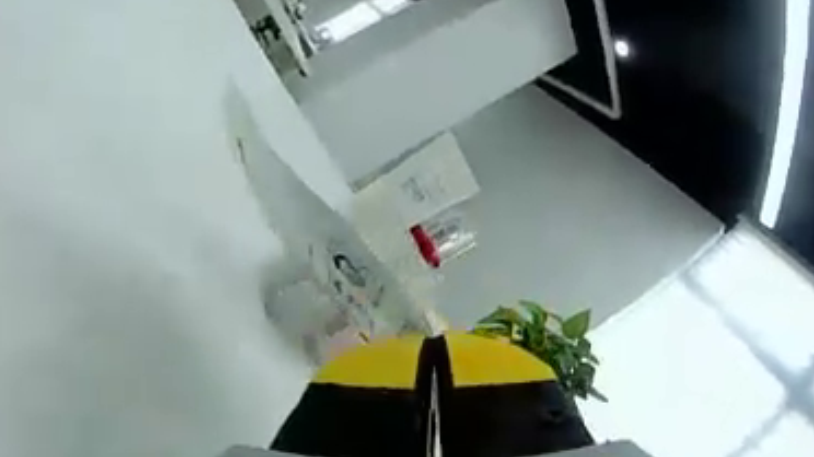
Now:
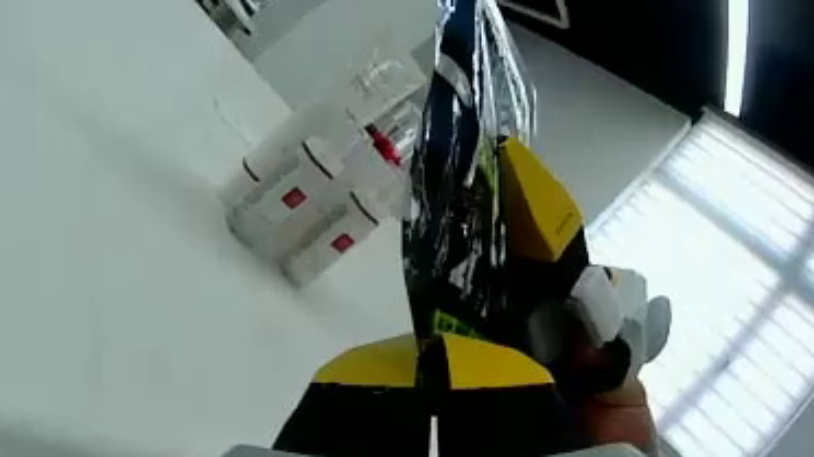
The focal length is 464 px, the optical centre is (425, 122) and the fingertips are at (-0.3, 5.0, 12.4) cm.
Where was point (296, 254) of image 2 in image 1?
[324, 337]
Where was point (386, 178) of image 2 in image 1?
[423, 280]
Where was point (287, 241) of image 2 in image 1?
[317, 324]
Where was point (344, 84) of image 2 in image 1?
[398, 184]
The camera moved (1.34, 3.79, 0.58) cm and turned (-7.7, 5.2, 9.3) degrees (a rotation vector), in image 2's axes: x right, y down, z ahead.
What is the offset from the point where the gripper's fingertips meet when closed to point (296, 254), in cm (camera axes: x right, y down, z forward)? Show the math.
In image 1: (324, 337)
Lens distortion: too large to triangulate
Depth ≈ 32.8 cm
Right of the camera ≈ -9.7 cm
Down from the camera ≈ 9.9 cm
From the fingertips = (right, down, depth) - fingertips = (-9.7, 9.9, 32.8) - (-0.3, 5.0, 12.4) = (-9.4, 4.9, 20.4) cm
Would closing now pinch that exact spot? no
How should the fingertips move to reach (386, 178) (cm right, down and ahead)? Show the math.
In image 1: (423, 280)
Lens distortion: too large to triangulate
Depth ≈ 35.6 cm
Right of the camera = (x - centre x) * depth / focal length = (386 - 425) * 35.6 / 464 = -3.0 cm
Down from the camera = (y - centre y) * depth / focal length = (178 - 122) * 35.6 / 464 = 4.3 cm
From the fingertips = (right, down, depth) - fingertips = (-3.0, 4.3, 35.6) - (-0.3, 5.0, 12.4) = (-2.7, -0.7, 23.2) cm
Would closing now pinch that exact spot? no
